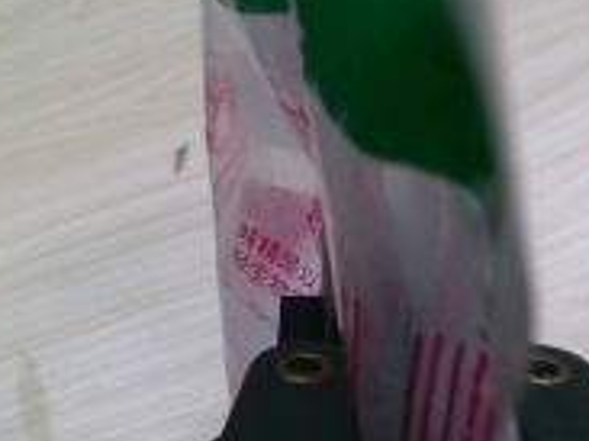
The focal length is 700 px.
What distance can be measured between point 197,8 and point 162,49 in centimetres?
2.9

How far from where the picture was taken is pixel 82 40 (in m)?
0.354

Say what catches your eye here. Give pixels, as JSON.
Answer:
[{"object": "pouch", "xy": [378, 117]}]

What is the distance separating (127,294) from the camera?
281 mm

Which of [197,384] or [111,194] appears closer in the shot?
[197,384]

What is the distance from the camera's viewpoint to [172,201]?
11.76 inches

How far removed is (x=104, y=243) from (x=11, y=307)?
45 millimetres

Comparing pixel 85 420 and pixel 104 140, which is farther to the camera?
pixel 104 140

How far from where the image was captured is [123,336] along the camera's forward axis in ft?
0.893

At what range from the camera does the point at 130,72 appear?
338mm

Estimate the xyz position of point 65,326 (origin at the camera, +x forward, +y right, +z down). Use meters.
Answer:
(0.279, -0.090, 0.042)

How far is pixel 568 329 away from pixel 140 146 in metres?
0.195

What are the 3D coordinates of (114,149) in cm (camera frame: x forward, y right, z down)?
(31.7, -7.9, -3.1)

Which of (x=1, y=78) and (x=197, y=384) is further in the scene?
(x=1, y=78)

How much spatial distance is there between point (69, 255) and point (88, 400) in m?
0.064

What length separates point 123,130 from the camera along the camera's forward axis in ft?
1.055

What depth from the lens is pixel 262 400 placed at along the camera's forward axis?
0.240 feet

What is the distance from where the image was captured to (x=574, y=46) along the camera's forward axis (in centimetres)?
30.3
